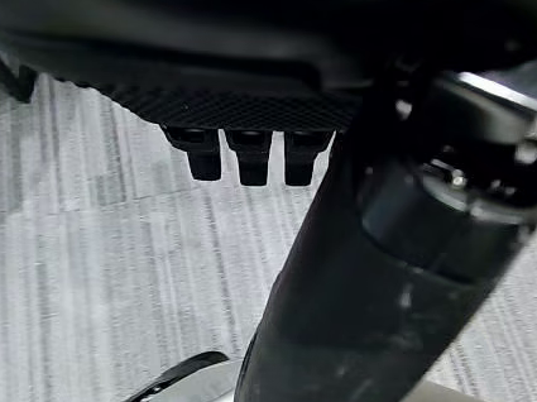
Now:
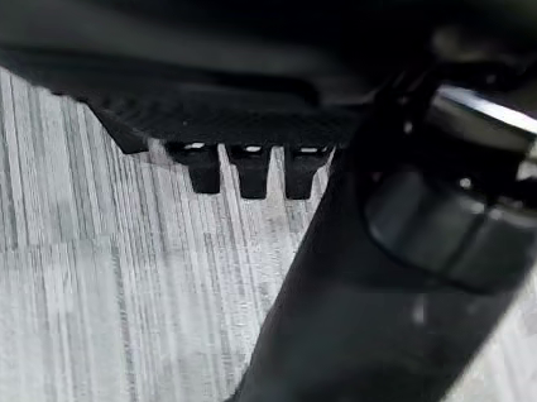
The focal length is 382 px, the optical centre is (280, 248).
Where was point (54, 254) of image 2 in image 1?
[157, 204]
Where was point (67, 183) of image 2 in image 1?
[167, 147]
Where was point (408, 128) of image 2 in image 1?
on the gripper
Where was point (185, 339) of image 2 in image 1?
[273, 270]
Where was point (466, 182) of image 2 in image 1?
on the gripper
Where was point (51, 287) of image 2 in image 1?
[155, 230]
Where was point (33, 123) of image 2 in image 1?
hidden
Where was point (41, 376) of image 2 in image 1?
[149, 305]
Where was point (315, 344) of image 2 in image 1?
on the gripper
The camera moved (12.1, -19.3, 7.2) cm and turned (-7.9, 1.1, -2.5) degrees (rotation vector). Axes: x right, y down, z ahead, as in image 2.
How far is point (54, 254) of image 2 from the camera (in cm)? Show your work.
Same point in image 1: (157, 204)
Lens distortion: small
With the camera's turn undone = (157, 204) rotated by (7.9, -1.1, 2.5) degrees = (149, 143)
Disparity in y = 143 − 254 = -111 px
Pixels from centre = 143 − 248 = -105 px
Depth = (focal length × move down − pixels from centre × move ahead) / disparity = (382 × (-19.3) − (-105) × 7.2) / (-111) = (-7372.6 − (-756)) / (-111) = -6616.6 / (-111) = 59.6 cm
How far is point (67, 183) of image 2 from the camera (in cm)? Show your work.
Same point in image 1: (167, 147)
Lens distortion: small
With the camera's turn undone = (167, 147) rotated by (7.9, -1.1, 2.5) degrees = (159, 82)
Disparity in y = 82 − 183 = -101 px
Pixels from centre = 82 − 248 = -166 px
Depth = (focal length × move down − pixels from centre × move ahead) / disparity = (382 × (-19.3) − (-166) × 7.2) / (-101) = (-7372.6 − (-1195.2)) / (-101) = -6177.4 / (-101) = 61.2 cm
